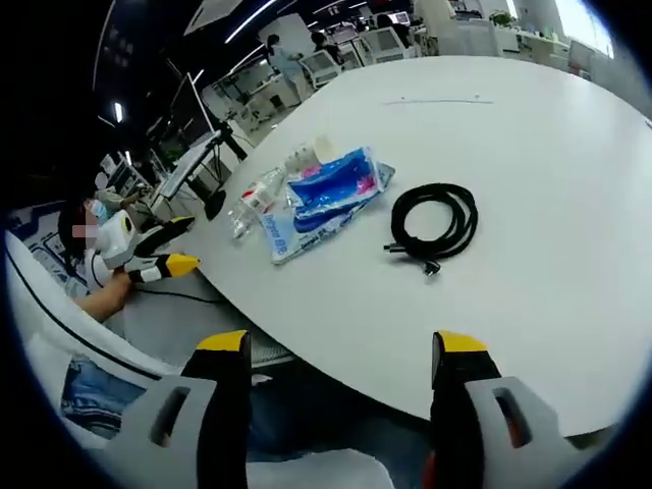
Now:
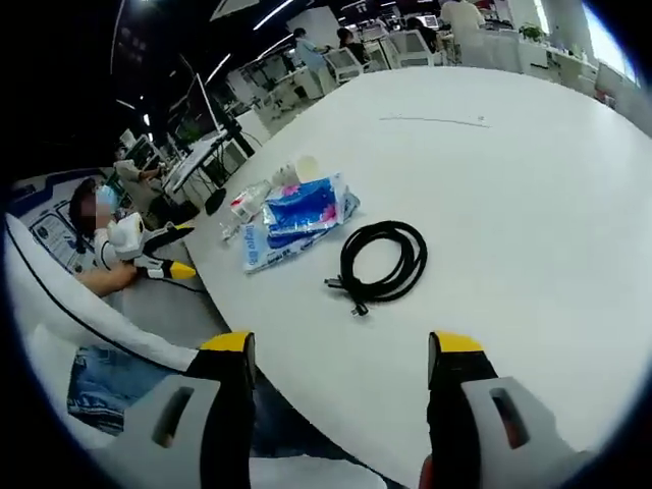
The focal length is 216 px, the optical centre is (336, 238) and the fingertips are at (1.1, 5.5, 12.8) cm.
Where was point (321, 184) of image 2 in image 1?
[354, 156]
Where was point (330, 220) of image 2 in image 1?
[368, 191]
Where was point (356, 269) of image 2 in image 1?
[410, 231]
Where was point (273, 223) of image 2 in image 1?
[300, 205]
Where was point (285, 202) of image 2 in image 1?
[311, 181]
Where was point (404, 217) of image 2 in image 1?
[443, 181]
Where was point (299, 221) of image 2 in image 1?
[330, 198]
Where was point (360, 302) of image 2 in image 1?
[428, 259]
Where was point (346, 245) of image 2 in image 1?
[395, 207]
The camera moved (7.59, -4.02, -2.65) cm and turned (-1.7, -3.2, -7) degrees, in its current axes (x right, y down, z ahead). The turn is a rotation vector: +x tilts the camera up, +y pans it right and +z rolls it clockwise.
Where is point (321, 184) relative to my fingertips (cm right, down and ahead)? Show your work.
In image 1: (354, 156)
Lens distortion: small
With the camera's turn undone = (354, 156) rotated by (1.7, 3.2, 7) degrees = (377, 152)
Shift in x = 377 - 321 = 56 px
Pixels from centre = 377 - 336 = 41 px
Depth = (focal length * move right - pixels from centre * move ahead) / shift = (216 * 7.59 - 41 * (-2.65)) / 56 = (1639.44 - (-108.65)) / 56 = 1748.09 / 56 = 31.2 cm
Right of the camera: about -2.3 cm
Down from the camera: about -7.9 cm
Offset = (right, down, depth) - fingertips = (-2.3, -7.9, 31.2) - (1.1, 5.5, 12.8) = (-3.4, -13.4, 18.4) cm
Would the fingertips close on that exact spot? no
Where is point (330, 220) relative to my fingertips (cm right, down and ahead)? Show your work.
In image 1: (368, 191)
Lens distortion: small
With the camera's turn undone = (368, 191) rotated by (1.7, 3.2, 7) degrees = (387, 189)
Shift in x = 387 - 330 = 57 px
Pixels from centre = 387 - 336 = 51 px
Depth = (focal length * move right - pixels from centre * move ahead) / shift = (216 * 7.59 - 51 * (-2.65)) / 57 = (1639.44 - (-135.15)) / 57 = 1774.59 / 57 = 31.1 cm
Right of the camera = (x - centre x) * depth / focal length = (330 - 336) * 31.1 / 216 = -0.9 cm
Down from the camera = (y - centre y) * depth / focal length = (220 - 238) * 31.1 / 216 = -2.6 cm
Offset = (right, down, depth) - fingertips = (-0.9, -2.6, 31.1) - (1.1, 5.5, 12.8) = (-2.0, -8.1, 18.3) cm
Would the fingertips close on that exact spot? no
